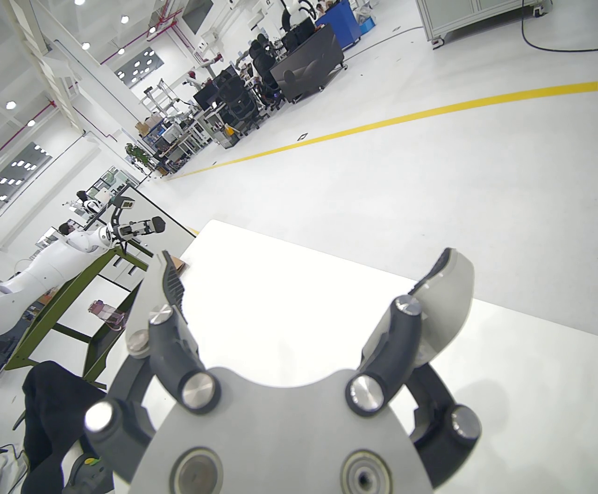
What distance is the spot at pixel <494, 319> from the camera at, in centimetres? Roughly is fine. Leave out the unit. 21
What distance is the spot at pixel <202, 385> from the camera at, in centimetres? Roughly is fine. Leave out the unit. 6
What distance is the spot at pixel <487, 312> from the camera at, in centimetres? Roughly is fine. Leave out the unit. 22
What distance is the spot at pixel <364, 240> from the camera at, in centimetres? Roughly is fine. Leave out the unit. 119
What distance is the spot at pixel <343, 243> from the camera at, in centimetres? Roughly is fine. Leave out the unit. 126
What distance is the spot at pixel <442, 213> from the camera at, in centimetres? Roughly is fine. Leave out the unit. 101
